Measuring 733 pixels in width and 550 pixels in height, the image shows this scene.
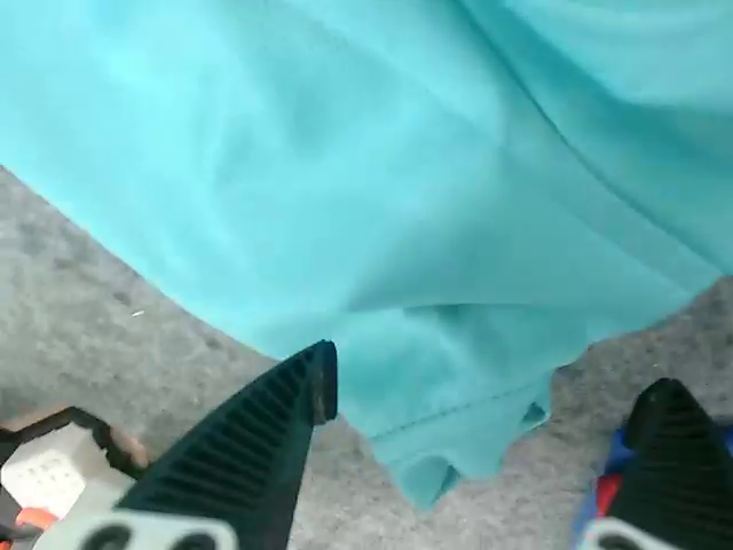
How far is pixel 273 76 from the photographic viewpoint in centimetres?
12.7

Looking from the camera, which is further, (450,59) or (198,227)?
(198,227)

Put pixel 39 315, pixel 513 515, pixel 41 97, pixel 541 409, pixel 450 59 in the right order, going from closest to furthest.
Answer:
pixel 450 59, pixel 41 97, pixel 541 409, pixel 39 315, pixel 513 515

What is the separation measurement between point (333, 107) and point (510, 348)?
3.39 inches

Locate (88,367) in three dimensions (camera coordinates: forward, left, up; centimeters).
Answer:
(20.7, 11.5, -3.7)

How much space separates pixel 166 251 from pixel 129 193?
21mm

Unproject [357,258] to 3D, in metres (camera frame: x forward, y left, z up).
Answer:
(0.148, 0.006, 0.005)

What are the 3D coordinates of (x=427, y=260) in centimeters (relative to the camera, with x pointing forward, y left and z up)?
(14.4, -1.4, 0.4)

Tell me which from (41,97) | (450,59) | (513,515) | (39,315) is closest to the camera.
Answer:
(450,59)

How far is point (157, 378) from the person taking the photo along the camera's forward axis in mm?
203

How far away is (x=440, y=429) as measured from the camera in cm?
17.9

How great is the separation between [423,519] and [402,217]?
155 mm

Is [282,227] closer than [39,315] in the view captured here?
Yes

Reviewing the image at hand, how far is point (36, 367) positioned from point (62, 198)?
0.09m

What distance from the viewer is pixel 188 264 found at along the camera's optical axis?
16.7cm

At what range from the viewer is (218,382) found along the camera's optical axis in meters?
0.20

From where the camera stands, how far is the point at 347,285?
6.03 inches

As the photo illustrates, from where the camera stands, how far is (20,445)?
0.809ft

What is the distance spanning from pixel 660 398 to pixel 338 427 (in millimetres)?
127

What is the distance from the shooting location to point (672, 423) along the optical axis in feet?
0.32

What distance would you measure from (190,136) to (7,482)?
209mm

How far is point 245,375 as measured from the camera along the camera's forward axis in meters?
0.19

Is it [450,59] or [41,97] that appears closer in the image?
[450,59]
